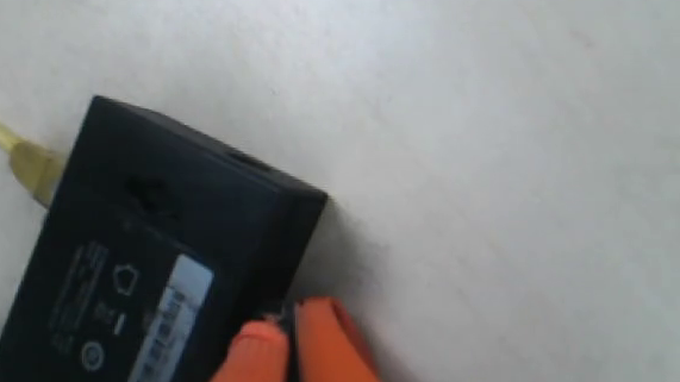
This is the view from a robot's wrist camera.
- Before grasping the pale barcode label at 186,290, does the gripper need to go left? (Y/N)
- Y
